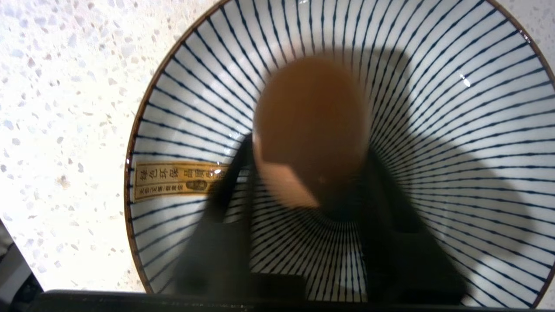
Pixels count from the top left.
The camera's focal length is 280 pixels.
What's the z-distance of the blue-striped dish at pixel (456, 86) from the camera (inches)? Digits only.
5.1
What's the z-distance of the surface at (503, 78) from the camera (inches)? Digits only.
4.7
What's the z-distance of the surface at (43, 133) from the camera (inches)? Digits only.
5.1
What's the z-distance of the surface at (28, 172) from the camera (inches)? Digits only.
5.1
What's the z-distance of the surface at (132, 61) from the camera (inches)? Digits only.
5.1
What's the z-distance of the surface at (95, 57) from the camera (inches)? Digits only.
5.1
